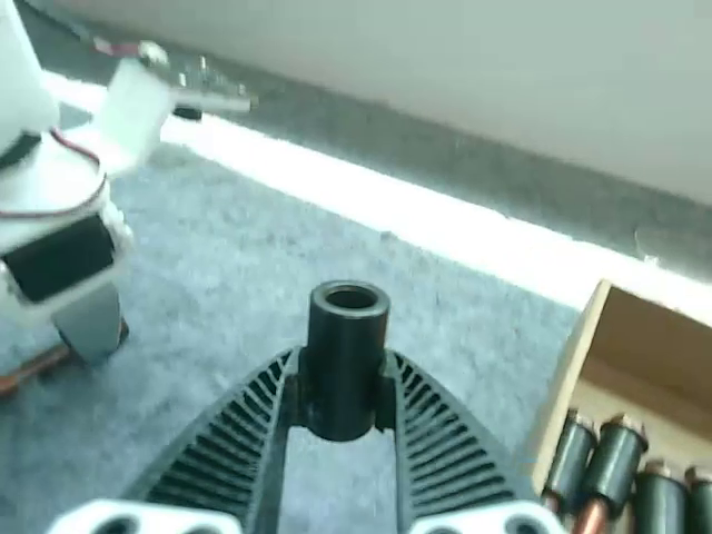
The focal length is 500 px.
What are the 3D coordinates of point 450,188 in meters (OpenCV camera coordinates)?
(0.062, -0.061, 0.385)

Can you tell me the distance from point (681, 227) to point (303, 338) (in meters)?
0.302

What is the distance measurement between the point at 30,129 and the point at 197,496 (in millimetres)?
135

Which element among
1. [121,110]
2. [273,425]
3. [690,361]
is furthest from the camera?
[690,361]

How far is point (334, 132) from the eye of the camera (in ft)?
1.401

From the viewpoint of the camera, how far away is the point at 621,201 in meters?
0.398

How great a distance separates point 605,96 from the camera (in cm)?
39.5

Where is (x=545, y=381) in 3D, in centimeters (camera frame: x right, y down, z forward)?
(9.2, 5.9, 26.3)

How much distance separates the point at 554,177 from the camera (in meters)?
0.414

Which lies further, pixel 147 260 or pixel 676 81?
pixel 676 81

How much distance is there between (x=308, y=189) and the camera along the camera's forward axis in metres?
0.363

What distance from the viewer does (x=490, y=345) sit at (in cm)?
27.5

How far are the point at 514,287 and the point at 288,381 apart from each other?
22.6 cm

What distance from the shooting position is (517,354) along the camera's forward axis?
0.897 ft

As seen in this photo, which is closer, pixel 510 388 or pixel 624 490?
pixel 624 490

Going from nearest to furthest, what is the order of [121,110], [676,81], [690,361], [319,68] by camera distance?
[121,110]
[690,361]
[676,81]
[319,68]

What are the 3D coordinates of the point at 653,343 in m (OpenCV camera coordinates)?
(0.143, 0.038, 0.252)

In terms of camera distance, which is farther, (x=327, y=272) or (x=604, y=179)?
(x=604, y=179)

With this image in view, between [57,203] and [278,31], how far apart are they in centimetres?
36.8

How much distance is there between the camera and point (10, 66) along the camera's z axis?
5.51 inches

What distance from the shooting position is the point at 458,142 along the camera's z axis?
43.9 cm

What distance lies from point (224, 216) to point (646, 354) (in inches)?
10.24

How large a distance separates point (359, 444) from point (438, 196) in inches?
8.23
